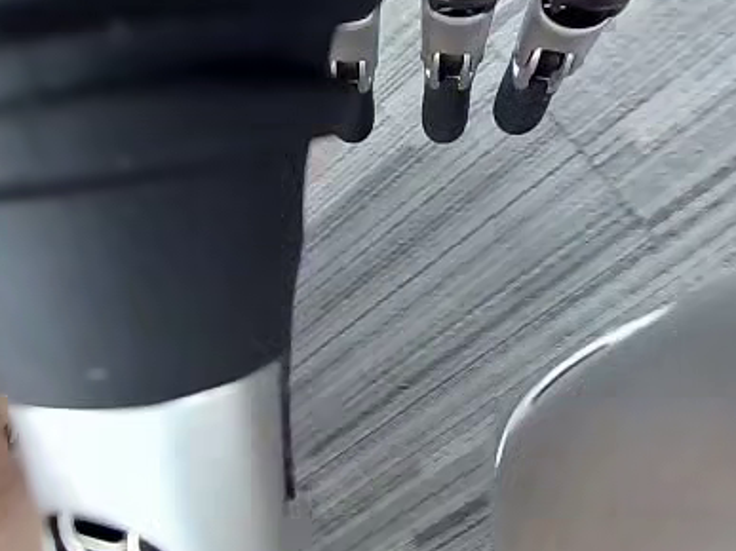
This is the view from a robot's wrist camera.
Say which is nearer to the lens: point <434, 415> or point <630, 441>.
Closer: point <630, 441>
Pick the nearer of point <90, 259> and point <432, 299>.
Point <90, 259>, it seems.
Work out how far point <569, 301> is from point <90, 259>.
60.1 centimeters or so.
Camera-to-point <691, 158> range?
Approximately 57.0 centimeters.
How far into the scene is point <455, 76>, counting from the camera?
17.5 centimeters.
how about point <569, 301>, is it farther than 100 centimeters from the camera
No
